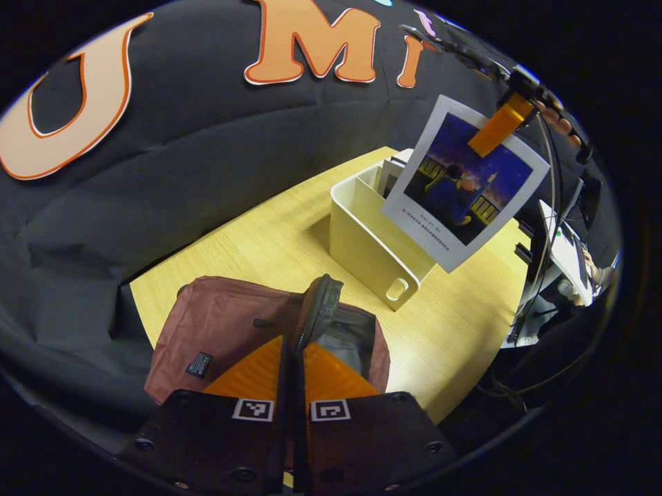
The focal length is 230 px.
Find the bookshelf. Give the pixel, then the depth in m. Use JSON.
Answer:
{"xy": [370, 238], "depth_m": 0.374}

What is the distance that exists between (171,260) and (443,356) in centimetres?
72.0

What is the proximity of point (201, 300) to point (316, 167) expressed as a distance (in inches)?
21.64

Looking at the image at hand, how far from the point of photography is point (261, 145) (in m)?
0.406

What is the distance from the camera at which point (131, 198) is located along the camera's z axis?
261 mm

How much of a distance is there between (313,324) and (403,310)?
361 millimetres

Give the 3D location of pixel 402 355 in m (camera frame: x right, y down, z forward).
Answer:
(0.156, 0.242, 0.383)

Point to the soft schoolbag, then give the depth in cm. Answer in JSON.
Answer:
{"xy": [232, 331], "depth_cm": 30.1}

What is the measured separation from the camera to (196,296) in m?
0.313

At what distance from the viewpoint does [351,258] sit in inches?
18.22

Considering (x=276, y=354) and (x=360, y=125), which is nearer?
(x=276, y=354)

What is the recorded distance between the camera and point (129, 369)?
254 mm

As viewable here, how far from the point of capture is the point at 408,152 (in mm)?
535

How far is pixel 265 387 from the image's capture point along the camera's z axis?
7.8cm

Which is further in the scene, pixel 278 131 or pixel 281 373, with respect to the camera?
pixel 278 131

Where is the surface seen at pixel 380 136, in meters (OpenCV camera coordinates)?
(0.223, -0.498, 0.768)

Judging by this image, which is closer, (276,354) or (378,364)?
(276,354)

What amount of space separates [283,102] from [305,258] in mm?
399

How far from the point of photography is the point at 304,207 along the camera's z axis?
62.8 cm
